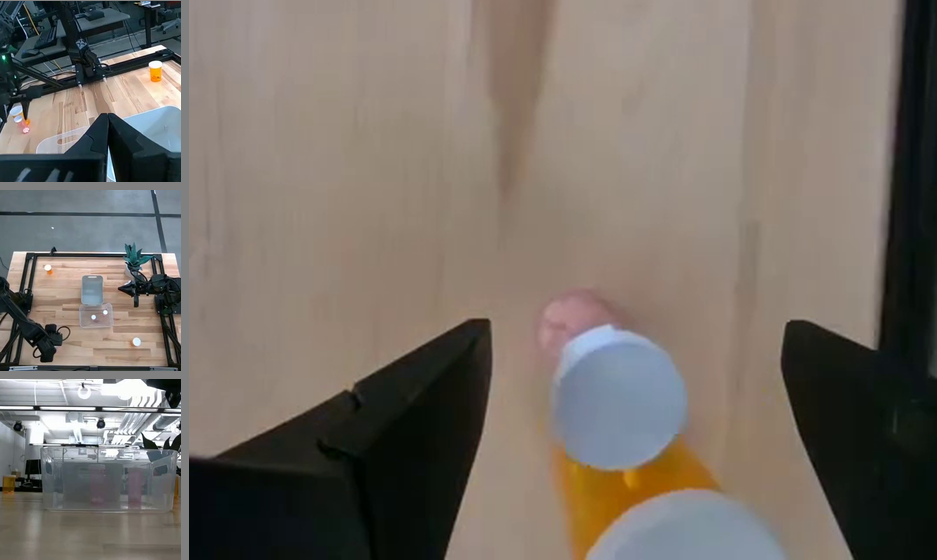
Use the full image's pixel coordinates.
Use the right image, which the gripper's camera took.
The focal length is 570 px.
From the end effector fingertips to the white cap at (617, 401) it is 1.5 cm.
